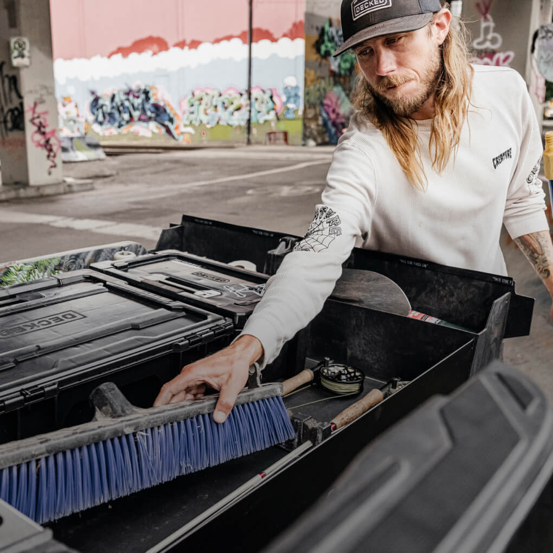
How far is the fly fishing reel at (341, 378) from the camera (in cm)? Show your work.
Endpoints: (317, 376), (365, 376)
Real span ≈ 14.3 cm
Span in pixels = 365 - 317 = 48 px
Focal length ≈ 610 px
Depth = focal length · real span / span in pixels = 610 · 14.3 / 48 = 181.7 cm
